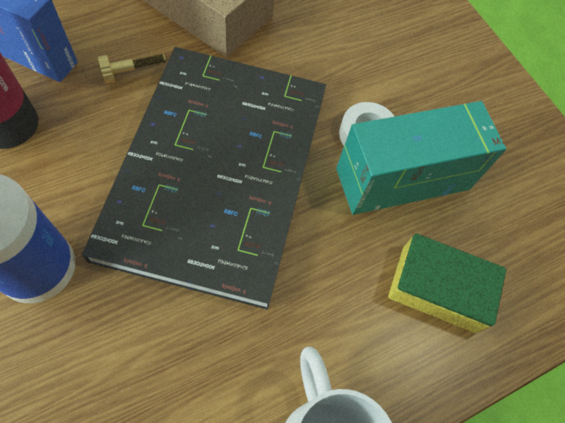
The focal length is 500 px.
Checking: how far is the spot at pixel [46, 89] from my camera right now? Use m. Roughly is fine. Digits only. 0.53
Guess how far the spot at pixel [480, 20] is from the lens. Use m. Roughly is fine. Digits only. 0.63
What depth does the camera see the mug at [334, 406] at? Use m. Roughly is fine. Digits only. 0.42
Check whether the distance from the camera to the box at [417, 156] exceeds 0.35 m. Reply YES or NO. YES
